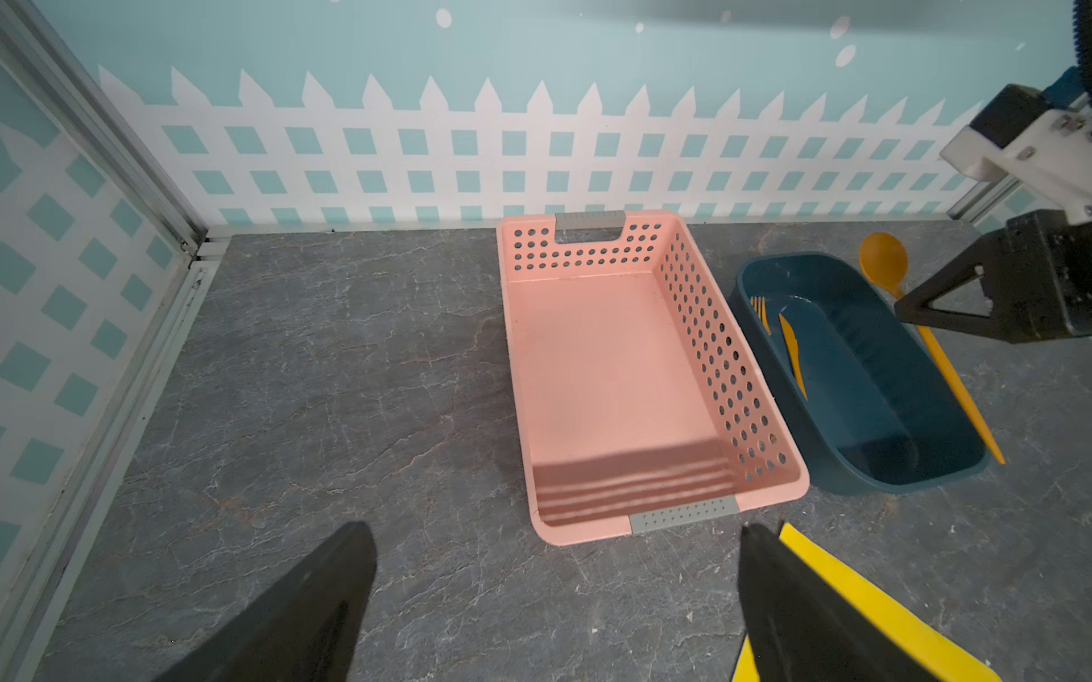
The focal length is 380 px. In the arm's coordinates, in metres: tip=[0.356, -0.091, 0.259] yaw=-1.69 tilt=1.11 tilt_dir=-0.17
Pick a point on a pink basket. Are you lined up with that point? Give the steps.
Pink basket: pixel (657, 441)
Spot straight below the gripper: (519, 608)
Error right in the image ≈ 0.129 m
Error up in the image ≈ 0.124 m
Image right, in the arm's axes = (cos(yaw), sin(yaw)) = (cos(-1.69), sin(-1.69)) = (-0.119, -0.993)
Image up, in the arm's axes = (-sin(yaw), cos(yaw)) = (0.993, -0.119)
Move = error right · image right + error up · image up = 0.129 · (-0.119, -0.993) + 0.124 · (0.993, -0.119) = (0.108, -0.143) m
New position = tip + move = (0.356, -0.091) + (0.108, -0.143) = (0.464, -0.234) m
Distance to move = √(0.108² + (-0.143)²) = 0.179 m
Lined up (within 0.02 m)? 0.179 ≥ 0.02, so no
